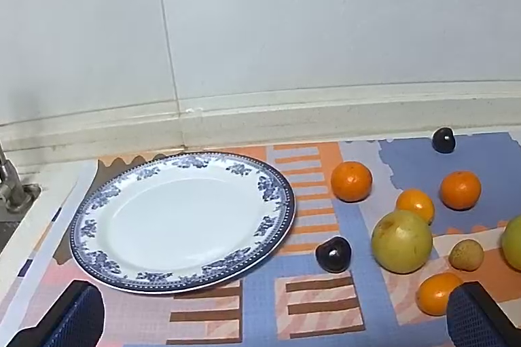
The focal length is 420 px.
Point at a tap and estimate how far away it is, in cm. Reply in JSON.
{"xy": [17, 196], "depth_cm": 45.2}
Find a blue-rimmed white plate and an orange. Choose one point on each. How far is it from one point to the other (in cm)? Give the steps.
Blue-rimmed white plate: pixel (179, 224), depth ≈ 38.4 cm
Orange: pixel (349, 180), depth ≈ 38.9 cm
Gap in the image plane ≈ 16.5 cm
Depth gap = 38.9 − 38.4 = 0.5 cm
Straight-line distance = √(gap in the image plane² + depth gap²) = √(16.5² + 0.5²) = 16.5 cm
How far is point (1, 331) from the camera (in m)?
0.272
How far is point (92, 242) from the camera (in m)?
0.354
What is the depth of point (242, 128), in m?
0.517
